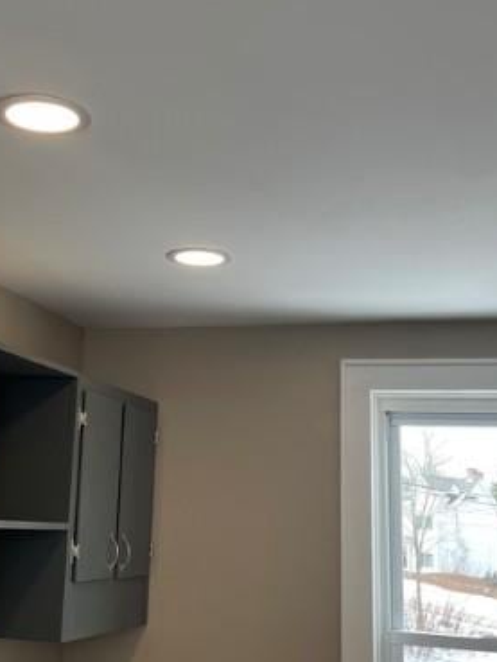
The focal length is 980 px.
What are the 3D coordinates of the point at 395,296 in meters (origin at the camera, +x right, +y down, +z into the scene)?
(0.46, -0.11, 3.14)

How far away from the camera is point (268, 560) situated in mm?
3481

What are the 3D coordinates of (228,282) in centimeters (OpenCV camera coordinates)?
(-6, -15, 300)

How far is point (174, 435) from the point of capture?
11.9 feet

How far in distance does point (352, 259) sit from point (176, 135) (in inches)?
37.5

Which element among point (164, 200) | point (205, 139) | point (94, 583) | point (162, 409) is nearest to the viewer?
point (205, 139)

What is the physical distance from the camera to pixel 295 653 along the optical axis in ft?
11.2

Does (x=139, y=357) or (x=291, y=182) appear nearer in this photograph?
(x=291, y=182)

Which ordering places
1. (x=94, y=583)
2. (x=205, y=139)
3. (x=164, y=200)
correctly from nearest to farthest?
(x=205, y=139), (x=164, y=200), (x=94, y=583)

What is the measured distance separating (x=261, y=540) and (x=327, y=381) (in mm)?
605

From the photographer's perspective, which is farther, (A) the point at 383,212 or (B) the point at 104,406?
(B) the point at 104,406

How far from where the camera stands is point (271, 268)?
2829 mm

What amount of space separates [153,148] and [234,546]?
1.93 metres

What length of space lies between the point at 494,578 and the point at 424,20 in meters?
2.44

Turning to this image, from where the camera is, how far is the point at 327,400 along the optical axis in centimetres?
352

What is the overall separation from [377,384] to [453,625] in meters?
0.84

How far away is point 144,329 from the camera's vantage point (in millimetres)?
3717

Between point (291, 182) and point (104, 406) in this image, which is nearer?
point (291, 182)

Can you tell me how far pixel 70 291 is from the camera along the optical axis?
318cm

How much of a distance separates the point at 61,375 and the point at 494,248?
129 cm

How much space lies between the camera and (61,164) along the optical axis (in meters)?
2.05

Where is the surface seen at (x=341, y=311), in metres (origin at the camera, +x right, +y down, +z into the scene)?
(0.31, -0.07, 3.36)

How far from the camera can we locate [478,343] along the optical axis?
345 centimetres
